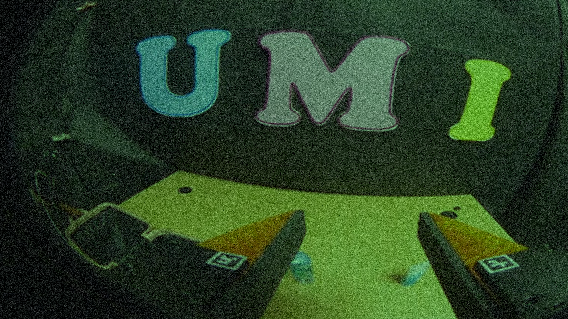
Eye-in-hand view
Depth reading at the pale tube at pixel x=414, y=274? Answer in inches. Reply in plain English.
Around 12.1 inches.
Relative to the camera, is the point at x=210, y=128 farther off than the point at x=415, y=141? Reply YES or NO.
YES
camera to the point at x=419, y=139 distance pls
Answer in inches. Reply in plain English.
The camera is 21.3 inches from the point at x=419, y=139.
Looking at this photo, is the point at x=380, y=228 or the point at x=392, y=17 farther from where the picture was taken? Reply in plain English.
The point at x=380, y=228, it's more distant.
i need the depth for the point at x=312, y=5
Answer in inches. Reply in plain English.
That's 17.1 inches.
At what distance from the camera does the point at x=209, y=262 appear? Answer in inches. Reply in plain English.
About 3.2 inches from the camera.
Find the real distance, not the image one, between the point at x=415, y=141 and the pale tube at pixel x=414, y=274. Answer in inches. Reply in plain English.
About 16.5 inches apart.
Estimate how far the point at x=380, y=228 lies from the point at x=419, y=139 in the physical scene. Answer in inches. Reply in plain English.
I'd say 12.2 inches.
